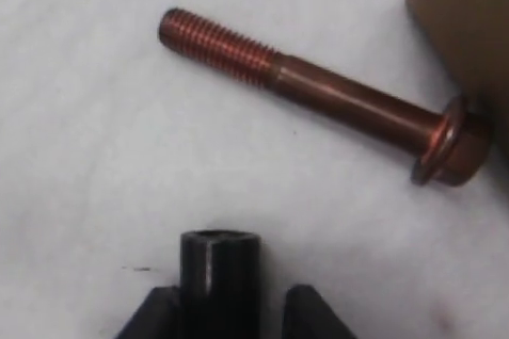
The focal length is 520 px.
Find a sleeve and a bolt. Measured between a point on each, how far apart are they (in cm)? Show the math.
Sleeve: at (222, 318), depth ≈ 10.3 cm
Bolt: at (336, 99), depth ≈ 10.8 cm
Gap across the image ≈ 5.0 cm
Depth gap = 10.8 − 10.3 = 0.5 cm
Straight-line distance = √(gap across the image² + depth gap²) = √(5.0² + 0.5²) = 5.0 cm
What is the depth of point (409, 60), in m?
0.119
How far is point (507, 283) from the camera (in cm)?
12.0
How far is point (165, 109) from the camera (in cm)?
12.2
